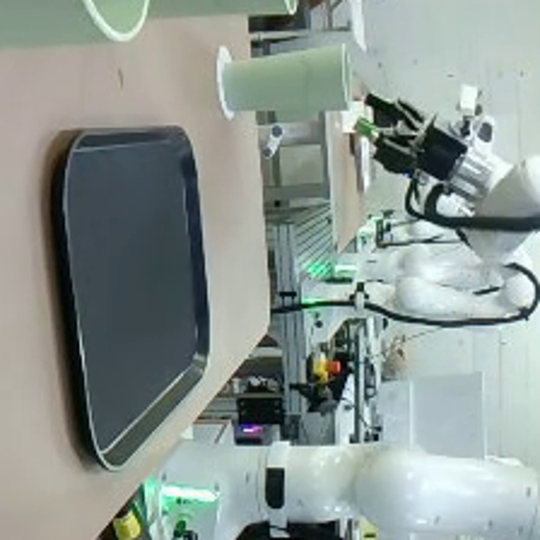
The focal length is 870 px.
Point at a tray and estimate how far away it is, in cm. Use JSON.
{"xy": [133, 292], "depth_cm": 70.9}
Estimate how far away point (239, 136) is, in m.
1.053
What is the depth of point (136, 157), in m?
0.715
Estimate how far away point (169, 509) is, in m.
1.214
